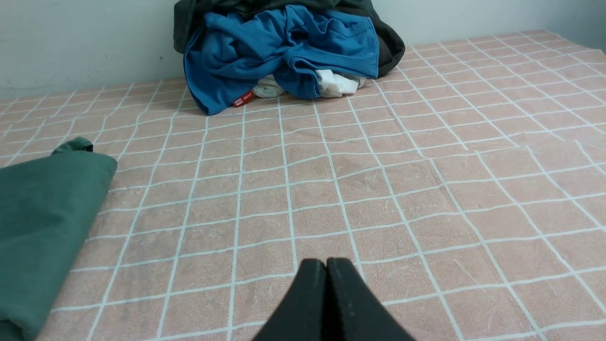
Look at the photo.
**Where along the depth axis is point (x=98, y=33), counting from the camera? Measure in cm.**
74.3 centimeters

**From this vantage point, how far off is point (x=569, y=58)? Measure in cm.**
69.0 centimeters

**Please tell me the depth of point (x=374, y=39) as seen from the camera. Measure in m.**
0.645 meters

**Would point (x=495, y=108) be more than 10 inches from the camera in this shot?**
yes

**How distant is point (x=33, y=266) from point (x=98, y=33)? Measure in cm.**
53.3 centimeters

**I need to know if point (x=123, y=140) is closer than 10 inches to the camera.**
no

